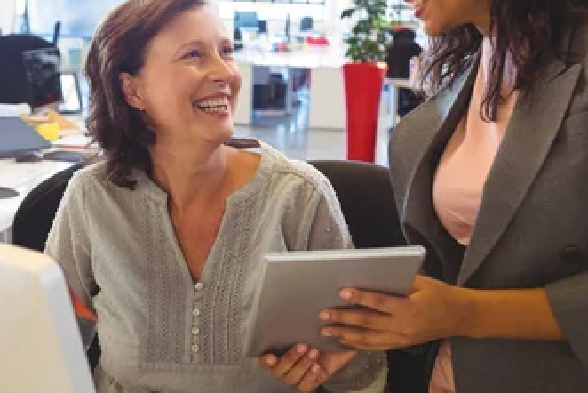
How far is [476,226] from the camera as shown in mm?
1388

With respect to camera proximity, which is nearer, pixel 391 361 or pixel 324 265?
pixel 324 265

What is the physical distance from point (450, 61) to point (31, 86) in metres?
4.13

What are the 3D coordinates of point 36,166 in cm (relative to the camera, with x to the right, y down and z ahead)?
(-116, -14, 440)

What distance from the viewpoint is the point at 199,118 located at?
5.63ft

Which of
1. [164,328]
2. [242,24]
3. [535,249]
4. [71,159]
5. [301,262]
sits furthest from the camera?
[242,24]

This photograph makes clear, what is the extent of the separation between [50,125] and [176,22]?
350cm

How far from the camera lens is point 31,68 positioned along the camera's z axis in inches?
211

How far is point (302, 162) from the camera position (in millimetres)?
1794

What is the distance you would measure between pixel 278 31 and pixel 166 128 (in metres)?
15.6

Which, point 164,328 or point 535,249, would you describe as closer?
point 535,249

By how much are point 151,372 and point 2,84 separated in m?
4.62

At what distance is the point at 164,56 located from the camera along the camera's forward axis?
1.72 metres

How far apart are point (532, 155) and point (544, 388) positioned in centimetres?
33

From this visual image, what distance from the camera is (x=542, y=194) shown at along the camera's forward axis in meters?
1.34

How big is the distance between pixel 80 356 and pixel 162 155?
1.04 m

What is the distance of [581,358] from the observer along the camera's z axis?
53.1 inches

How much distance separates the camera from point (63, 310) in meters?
0.72

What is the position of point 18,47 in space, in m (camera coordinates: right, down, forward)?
(-1.66, -0.90, 5.85)

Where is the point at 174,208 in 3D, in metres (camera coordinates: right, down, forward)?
(-0.21, 0.02, 1.72)

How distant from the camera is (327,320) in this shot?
4.24ft

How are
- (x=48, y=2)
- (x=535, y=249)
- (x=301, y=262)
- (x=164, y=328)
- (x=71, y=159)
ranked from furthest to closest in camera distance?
(x=48, y=2)
(x=71, y=159)
(x=164, y=328)
(x=535, y=249)
(x=301, y=262)
